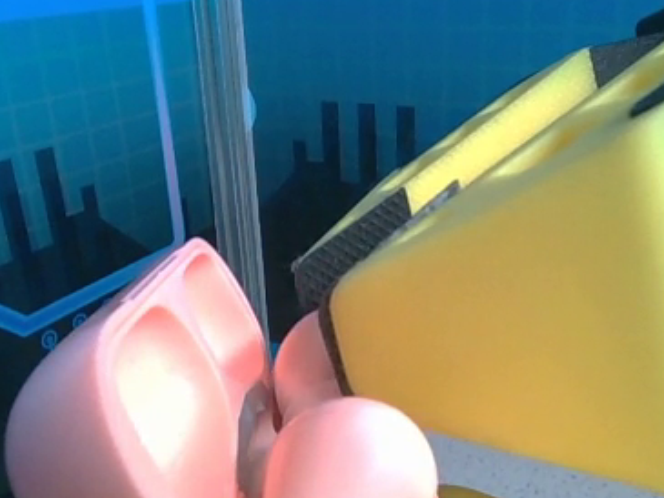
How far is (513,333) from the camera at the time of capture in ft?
0.209

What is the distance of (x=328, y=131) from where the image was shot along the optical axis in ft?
2.453

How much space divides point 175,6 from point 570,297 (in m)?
0.730

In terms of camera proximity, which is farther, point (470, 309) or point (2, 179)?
point (2, 179)

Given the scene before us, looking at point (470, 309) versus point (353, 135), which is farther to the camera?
point (353, 135)

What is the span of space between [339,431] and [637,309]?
2.6 cm

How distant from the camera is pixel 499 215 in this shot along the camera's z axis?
6.2cm

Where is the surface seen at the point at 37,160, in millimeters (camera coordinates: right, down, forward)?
(-254, -76, 610)

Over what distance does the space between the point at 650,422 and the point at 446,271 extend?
0.021 m

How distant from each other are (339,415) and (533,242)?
0.022 m

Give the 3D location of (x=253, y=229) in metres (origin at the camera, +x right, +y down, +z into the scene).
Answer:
(-0.091, -0.022, 0.830)

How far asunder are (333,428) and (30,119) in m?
0.610

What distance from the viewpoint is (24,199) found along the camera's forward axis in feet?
1.985

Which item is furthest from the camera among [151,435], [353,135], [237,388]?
[353,135]

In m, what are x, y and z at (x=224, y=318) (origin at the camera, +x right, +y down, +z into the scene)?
(-0.014, 0.009, 0.092)

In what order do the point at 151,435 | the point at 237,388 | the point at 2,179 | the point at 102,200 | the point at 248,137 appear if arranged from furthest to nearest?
the point at 248,137
the point at 102,200
the point at 2,179
the point at 237,388
the point at 151,435

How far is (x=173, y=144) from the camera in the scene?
75.1 cm

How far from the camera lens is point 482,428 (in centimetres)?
6.8

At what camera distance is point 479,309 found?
2.56 inches

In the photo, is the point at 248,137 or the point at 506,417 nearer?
the point at 506,417

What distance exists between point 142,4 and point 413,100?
0.278 m

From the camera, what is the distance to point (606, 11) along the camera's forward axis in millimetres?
574

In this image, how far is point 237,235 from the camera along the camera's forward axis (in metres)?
0.828
